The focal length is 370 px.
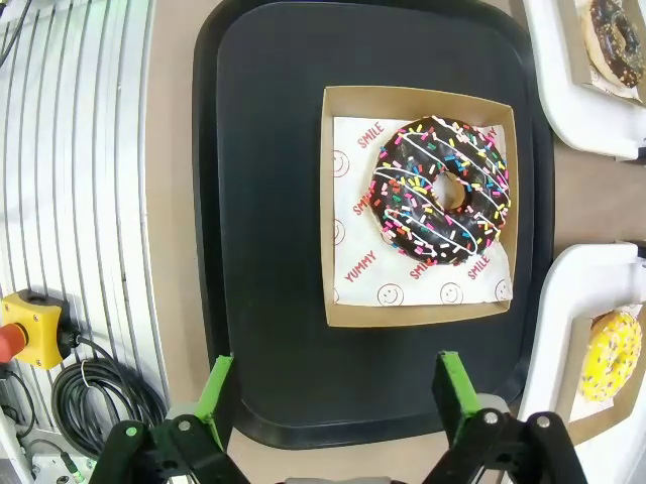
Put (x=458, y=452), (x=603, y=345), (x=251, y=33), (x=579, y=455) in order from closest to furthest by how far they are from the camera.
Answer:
1. (x=458, y=452)
2. (x=251, y=33)
3. (x=603, y=345)
4. (x=579, y=455)

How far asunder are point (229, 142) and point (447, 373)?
0.657 ft

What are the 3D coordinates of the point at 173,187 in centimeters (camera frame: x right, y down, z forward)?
(-10.5, -4.4, 23.8)

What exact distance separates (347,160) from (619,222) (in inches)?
11.05

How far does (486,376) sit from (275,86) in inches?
11.23

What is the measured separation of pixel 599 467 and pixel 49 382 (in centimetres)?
76.4

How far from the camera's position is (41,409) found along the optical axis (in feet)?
1.265

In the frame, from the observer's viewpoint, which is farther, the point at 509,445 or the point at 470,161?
the point at 470,161

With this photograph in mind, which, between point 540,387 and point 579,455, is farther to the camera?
point 579,455

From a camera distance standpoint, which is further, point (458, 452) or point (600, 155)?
point (600, 155)

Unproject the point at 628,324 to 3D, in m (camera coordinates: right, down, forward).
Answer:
(0.285, 0.070, 0.249)

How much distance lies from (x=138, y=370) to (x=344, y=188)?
353 millimetres

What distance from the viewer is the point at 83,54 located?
342 mm

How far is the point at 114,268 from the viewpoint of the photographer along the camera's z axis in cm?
38.6

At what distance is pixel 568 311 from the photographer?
0.272 m

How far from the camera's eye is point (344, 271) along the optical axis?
24.6cm

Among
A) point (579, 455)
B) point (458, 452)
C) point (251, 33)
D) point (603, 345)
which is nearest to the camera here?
point (458, 452)

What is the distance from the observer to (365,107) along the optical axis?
225 millimetres

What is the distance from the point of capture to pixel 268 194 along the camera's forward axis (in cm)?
24.4

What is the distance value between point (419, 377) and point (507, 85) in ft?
0.809

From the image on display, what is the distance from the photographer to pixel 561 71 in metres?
0.238

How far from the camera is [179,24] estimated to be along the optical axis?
22.0 cm

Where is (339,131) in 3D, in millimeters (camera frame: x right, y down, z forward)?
(11, -79, 236)
